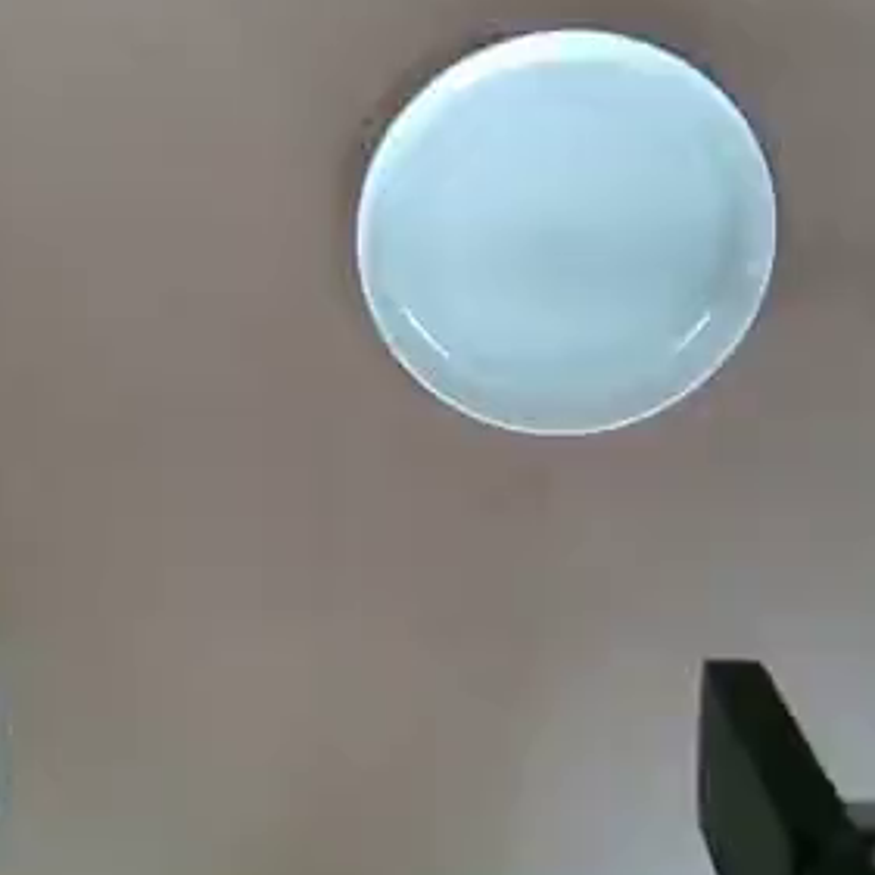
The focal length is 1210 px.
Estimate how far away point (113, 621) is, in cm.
61.9
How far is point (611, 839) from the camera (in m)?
0.67
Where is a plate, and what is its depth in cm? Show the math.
Position in the image: (568, 213)
Edge pixels: (356, 233), (773, 233)
Apparent size = 773 - 356 = 417 px
Actual size ≈ 18.8 cm
Distance = focal length · actual size / apparent size = 1210 · 18.8 / 417 = 54.6 cm
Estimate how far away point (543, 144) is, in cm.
53.8
